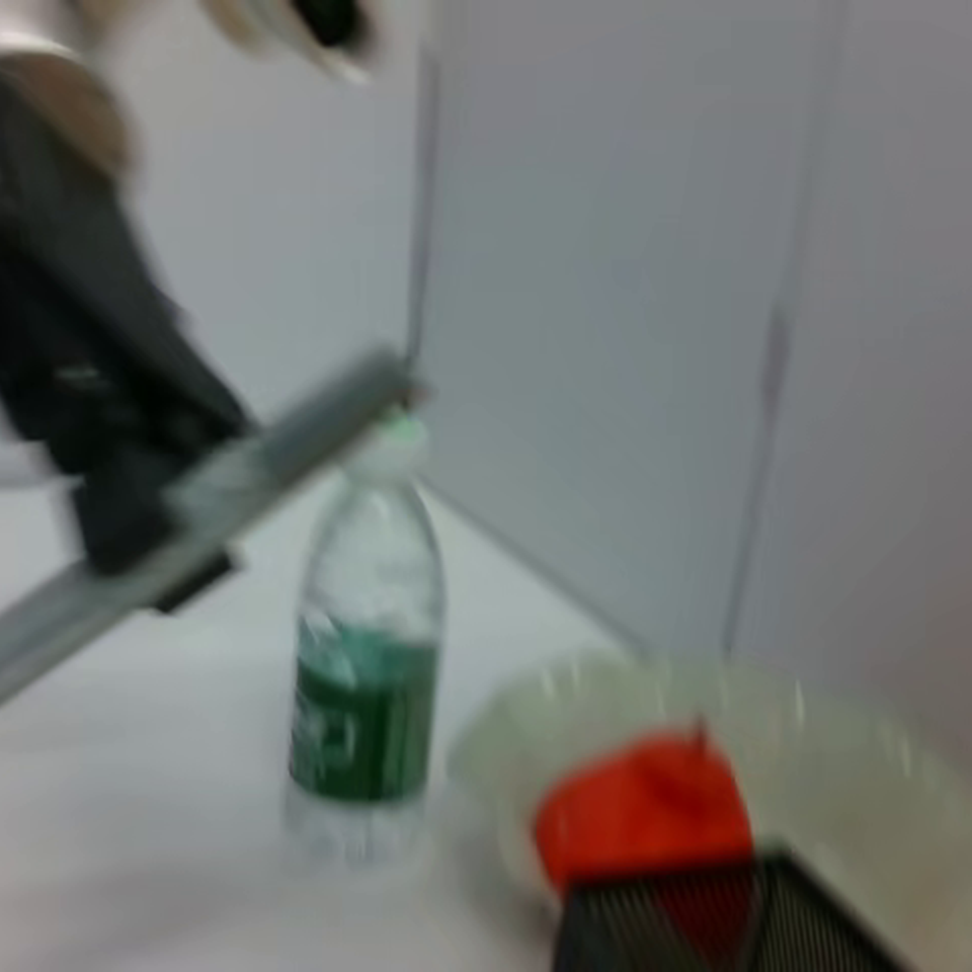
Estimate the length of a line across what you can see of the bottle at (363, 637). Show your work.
Physical size ≈ 5.7 cm
Edge pixels: (297, 631), (440, 646)
Size in pixels = √((440 − 297)² + (646 − 631)²) = 144 px
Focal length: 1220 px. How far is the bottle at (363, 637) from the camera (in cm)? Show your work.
Distance from the camera = focal length × physical size ÷ size in pixels = 1220 × 5.7 ÷ 144 = 48.3 cm
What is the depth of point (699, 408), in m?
0.668
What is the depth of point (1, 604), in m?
0.697
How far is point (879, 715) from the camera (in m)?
0.564
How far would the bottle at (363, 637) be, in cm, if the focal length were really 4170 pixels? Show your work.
Distance from the camera = focal length × physical size ÷ size in pixels = 4170 × 5.7 ÷ 144 = 165.1 cm
